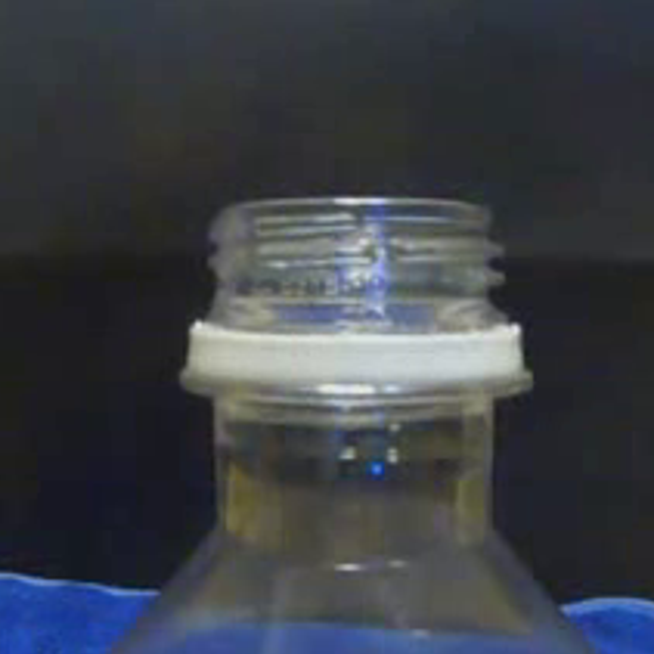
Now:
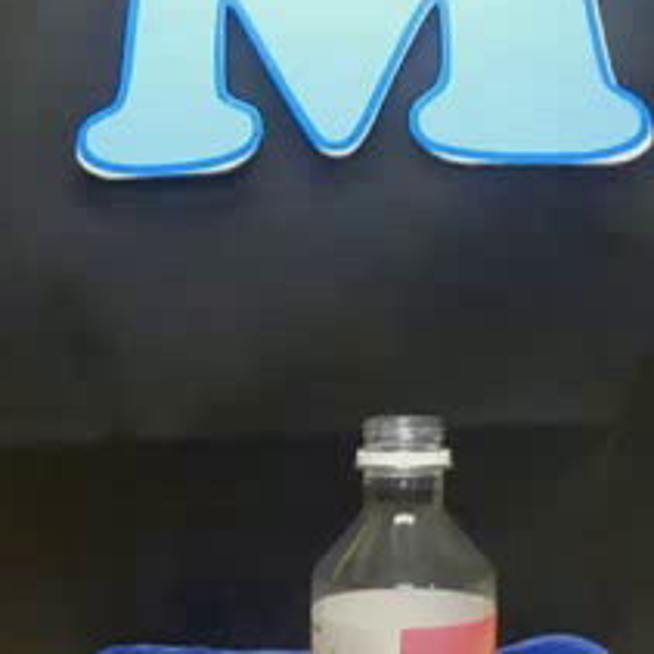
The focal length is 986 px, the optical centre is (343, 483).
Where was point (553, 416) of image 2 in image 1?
[653, 252]
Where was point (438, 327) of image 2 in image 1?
[479, 94]
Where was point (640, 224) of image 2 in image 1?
out of view
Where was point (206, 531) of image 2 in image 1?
[91, 393]
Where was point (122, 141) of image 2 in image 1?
out of view
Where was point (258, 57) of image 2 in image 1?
out of view
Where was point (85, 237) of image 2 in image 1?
out of view
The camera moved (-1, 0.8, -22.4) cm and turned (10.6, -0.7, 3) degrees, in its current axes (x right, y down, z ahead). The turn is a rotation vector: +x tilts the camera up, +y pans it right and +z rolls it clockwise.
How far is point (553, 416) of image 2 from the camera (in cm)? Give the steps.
Match in image 1: (653, 252)
Lens distortion: too large to triangulate
Estimated depth ≈ 56.6 cm
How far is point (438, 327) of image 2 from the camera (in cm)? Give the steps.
Match in image 1: (479, 94)
Lens distortion: too large to triangulate
Estimated depth ≈ 56.0 cm
